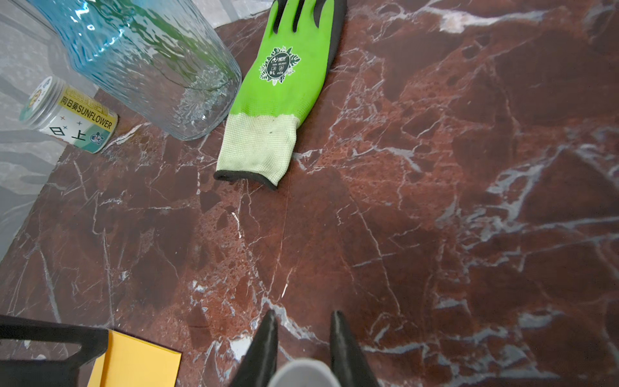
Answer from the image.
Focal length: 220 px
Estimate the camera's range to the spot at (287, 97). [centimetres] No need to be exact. Approx. 21 cm.
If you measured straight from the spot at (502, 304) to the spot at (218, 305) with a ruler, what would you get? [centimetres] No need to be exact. Approx. 19 cm.
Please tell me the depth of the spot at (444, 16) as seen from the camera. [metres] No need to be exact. Approx. 0.19 m.
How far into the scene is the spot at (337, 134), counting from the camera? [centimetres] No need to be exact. Approx. 19 cm.
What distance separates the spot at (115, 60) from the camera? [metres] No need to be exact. Approx. 0.19 m.
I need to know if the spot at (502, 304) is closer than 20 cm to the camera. Yes.
